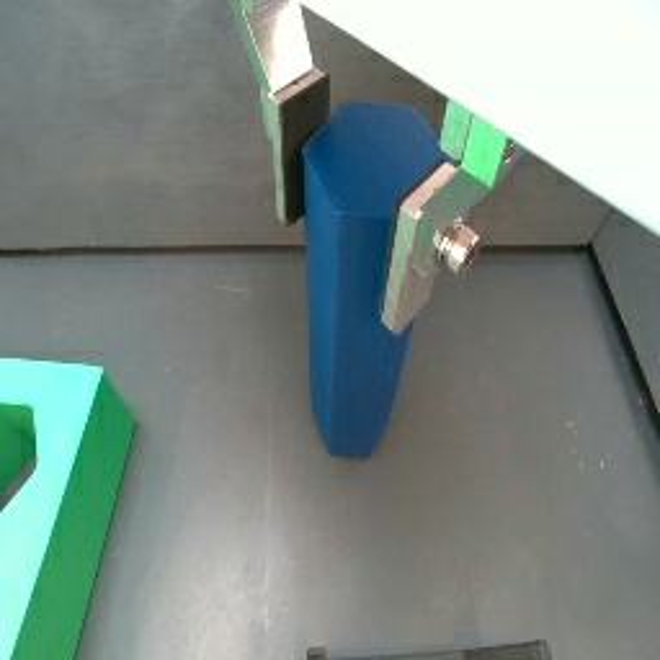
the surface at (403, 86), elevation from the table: 7 centimetres
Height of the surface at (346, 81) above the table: 8 centimetres
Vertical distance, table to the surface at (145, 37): 9 centimetres
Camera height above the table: 24 centimetres
